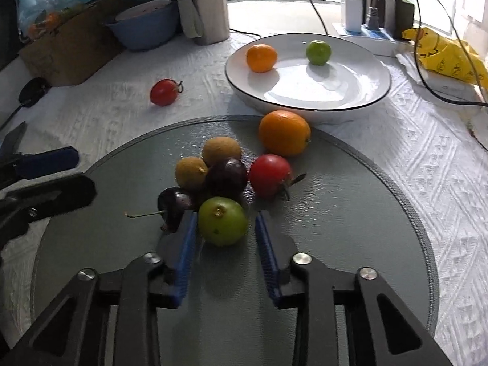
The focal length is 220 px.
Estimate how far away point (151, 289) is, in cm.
6.4
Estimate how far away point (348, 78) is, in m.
0.213
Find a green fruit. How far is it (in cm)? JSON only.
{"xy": [223, 222], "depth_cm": 11.4}
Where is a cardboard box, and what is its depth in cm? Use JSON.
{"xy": [72, 52], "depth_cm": 31.6}
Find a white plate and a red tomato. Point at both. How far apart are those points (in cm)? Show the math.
White plate: pixel (336, 91), depth ≈ 20.2 cm
Red tomato: pixel (165, 91), depth ≈ 23.3 cm
Offset in the image plane ≈ 18.0 cm
Depth offset = 23.3 − 20.2 = 3.1 cm
Distance = √(offset in the image plane² + depth offset²) = √(18.0² + 3.1²) = 18.3 cm
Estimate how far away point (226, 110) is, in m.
0.222
